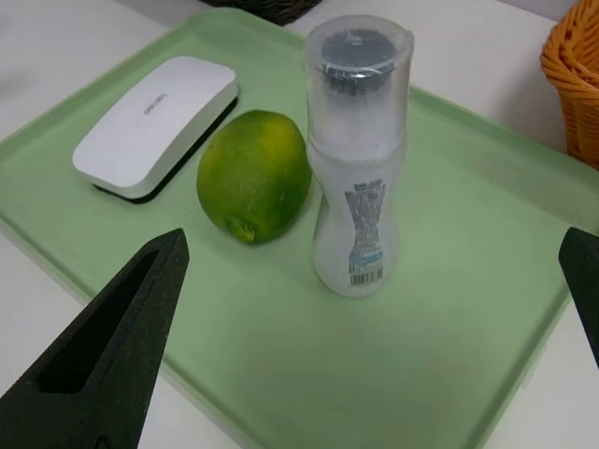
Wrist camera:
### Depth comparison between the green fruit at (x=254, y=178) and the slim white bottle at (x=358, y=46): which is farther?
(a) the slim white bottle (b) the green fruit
(b)

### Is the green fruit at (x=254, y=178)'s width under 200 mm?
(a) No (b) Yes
(b)

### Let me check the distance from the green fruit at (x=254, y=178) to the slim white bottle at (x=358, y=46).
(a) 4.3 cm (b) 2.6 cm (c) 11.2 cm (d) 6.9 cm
(c)

